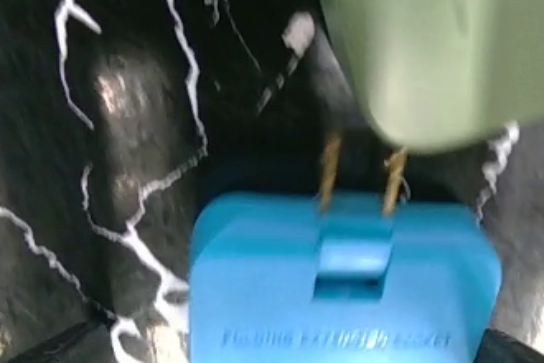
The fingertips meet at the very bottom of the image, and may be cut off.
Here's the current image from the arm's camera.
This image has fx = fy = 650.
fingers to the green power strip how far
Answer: ~83 mm.
